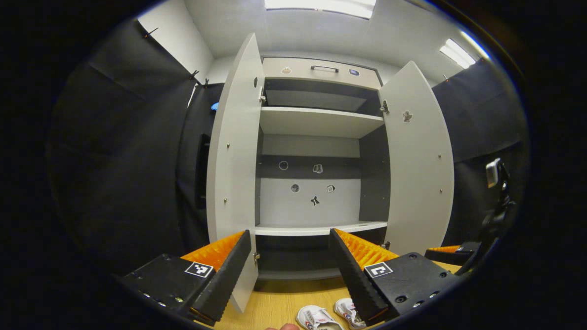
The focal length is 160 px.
camera range to point 281,180	67.6 centimetres.
nearer of point 308,201 and point 220,183	Point 220,183.
Euclidean point 345,100–point 308,201	54.5 centimetres.
